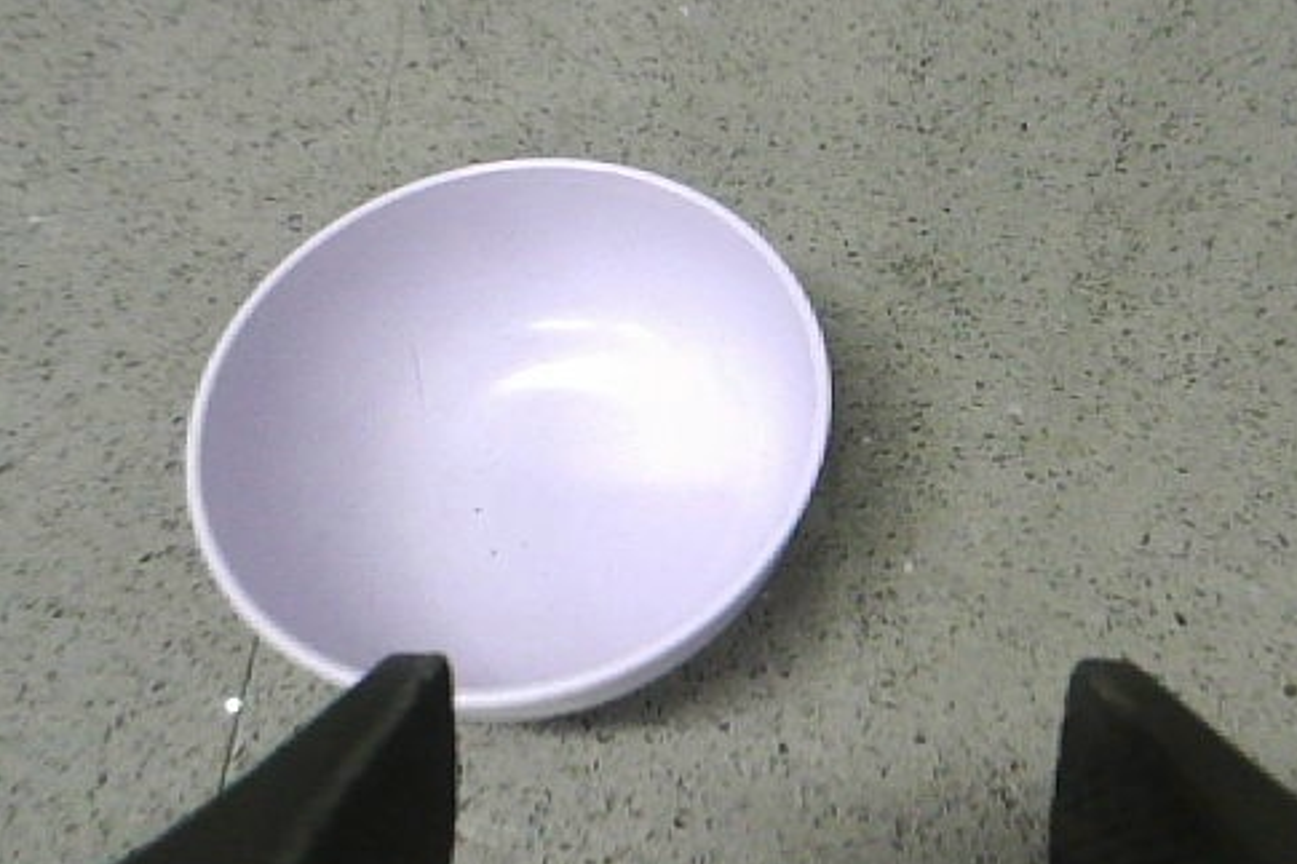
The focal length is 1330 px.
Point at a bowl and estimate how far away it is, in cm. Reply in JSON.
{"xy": [509, 426], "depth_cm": 32.7}
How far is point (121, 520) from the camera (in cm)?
33.2
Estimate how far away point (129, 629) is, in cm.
31.5
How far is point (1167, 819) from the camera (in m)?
0.094
